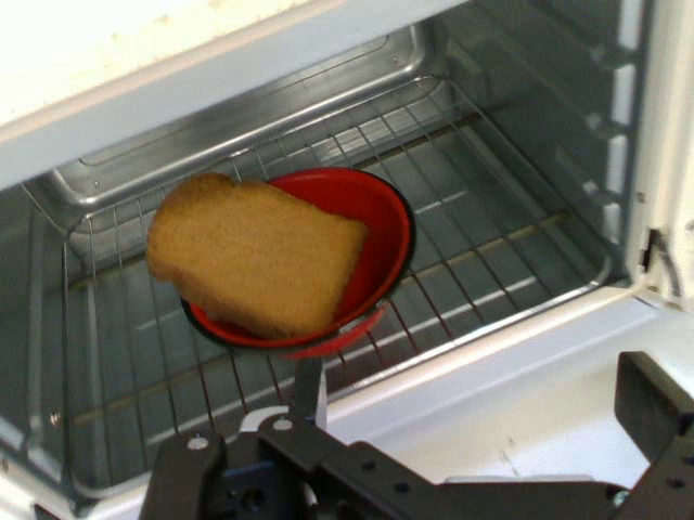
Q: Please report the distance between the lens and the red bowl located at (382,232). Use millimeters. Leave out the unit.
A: 436
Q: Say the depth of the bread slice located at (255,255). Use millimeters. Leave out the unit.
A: 421
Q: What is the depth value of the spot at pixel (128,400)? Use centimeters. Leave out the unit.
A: 46.8
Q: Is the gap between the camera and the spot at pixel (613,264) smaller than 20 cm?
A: no
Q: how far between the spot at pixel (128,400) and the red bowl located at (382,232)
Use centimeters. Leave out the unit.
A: 21.7
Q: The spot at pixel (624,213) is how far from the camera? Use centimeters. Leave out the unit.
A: 39.1
